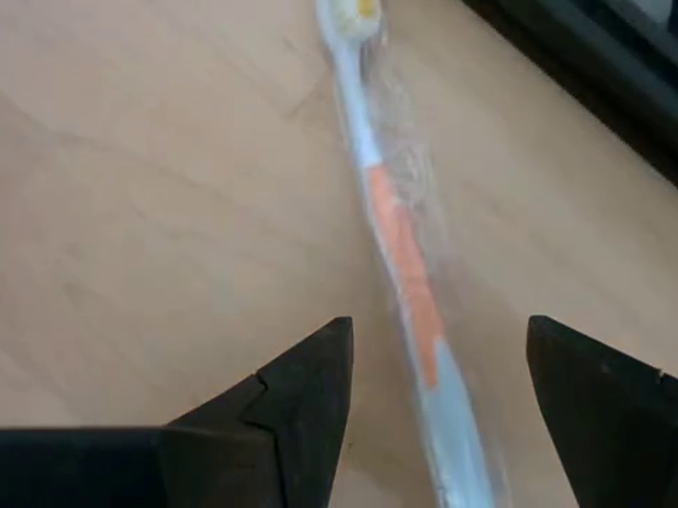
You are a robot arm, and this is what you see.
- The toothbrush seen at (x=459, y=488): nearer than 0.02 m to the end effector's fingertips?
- No.
